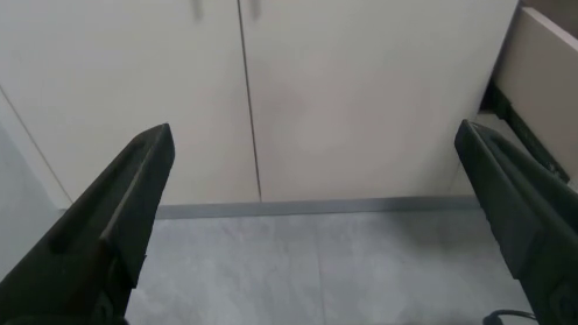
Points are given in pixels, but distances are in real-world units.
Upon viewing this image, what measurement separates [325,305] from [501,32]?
613 millimetres

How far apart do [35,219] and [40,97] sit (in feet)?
0.87

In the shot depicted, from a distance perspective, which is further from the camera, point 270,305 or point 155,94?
point 270,305

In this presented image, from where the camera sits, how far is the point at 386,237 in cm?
91.7

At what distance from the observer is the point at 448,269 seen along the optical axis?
85.8cm

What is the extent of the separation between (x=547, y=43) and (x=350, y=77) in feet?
0.94

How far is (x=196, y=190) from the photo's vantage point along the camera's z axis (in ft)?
2.69

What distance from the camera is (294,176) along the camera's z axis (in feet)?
2.65

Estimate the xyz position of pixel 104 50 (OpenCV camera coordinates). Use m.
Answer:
(-0.285, -0.173, 0.580)

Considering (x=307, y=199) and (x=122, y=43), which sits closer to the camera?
(x=122, y=43)

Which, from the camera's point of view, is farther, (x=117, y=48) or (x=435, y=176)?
(x=435, y=176)

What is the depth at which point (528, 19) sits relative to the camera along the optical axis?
56.7 cm

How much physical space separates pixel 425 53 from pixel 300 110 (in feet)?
0.76

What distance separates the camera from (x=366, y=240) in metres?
0.91

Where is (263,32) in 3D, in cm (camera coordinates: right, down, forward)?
(-3.8, -19.9, 57.4)

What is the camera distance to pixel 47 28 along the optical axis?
55.0 cm

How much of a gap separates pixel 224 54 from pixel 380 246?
0.57 m

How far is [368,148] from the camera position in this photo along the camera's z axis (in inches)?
29.98

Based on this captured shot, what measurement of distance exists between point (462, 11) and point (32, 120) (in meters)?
0.74

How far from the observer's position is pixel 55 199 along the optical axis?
2.638 ft

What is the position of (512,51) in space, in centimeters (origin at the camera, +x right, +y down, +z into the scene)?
(36.6, -18.2, 61.1)
